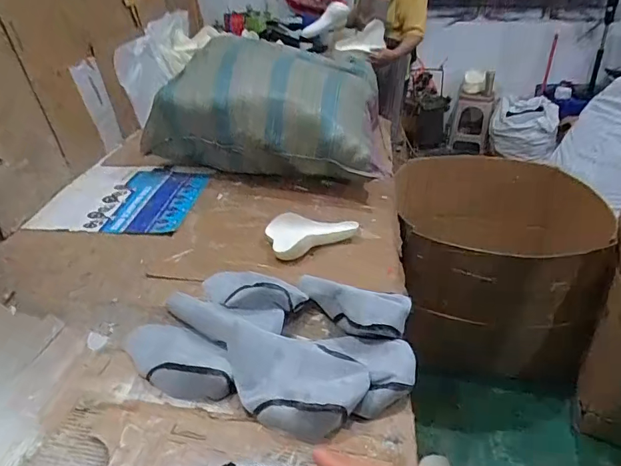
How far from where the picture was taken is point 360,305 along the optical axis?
0.975 metres

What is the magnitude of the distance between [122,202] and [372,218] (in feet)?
2.944

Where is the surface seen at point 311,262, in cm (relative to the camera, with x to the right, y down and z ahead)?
(0.3, 8.5, 129.1)

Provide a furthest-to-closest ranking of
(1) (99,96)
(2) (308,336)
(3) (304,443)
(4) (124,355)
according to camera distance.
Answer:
1. (1) (99,96)
2. (2) (308,336)
3. (4) (124,355)
4. (3) (304,443)

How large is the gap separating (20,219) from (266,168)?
855mm

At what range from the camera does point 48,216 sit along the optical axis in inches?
59.33

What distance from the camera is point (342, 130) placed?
1534 millimetres

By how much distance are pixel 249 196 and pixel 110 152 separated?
0.844m

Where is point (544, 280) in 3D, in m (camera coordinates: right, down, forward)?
(0.771, 0.157, 1.484)

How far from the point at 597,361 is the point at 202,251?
1273 millimetres

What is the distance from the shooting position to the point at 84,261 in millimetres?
1254

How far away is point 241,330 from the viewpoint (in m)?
0.878

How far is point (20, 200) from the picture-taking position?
1530mm

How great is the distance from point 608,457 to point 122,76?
2.706m

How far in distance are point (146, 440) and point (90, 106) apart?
1.732m

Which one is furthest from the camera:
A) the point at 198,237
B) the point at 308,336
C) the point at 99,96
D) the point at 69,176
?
the point at 99,96

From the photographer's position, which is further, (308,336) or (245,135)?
(245,135)

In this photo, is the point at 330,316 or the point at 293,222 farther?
the point at 293,222

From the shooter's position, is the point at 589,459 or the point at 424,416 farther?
the point at 424,416

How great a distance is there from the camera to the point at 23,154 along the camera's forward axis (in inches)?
63.18

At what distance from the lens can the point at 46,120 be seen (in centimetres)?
173.5

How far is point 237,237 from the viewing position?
140.8cm

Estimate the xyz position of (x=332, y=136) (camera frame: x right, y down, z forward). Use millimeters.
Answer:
(76, -329, 1539)
